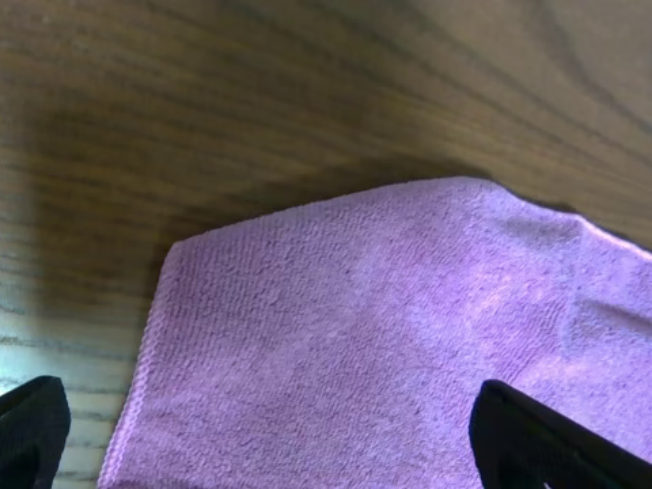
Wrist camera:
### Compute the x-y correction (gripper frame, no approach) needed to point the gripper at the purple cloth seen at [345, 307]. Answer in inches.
Right 1.2 in, then down 0.8 in.

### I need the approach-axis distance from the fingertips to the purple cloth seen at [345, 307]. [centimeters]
~6.6 cm.

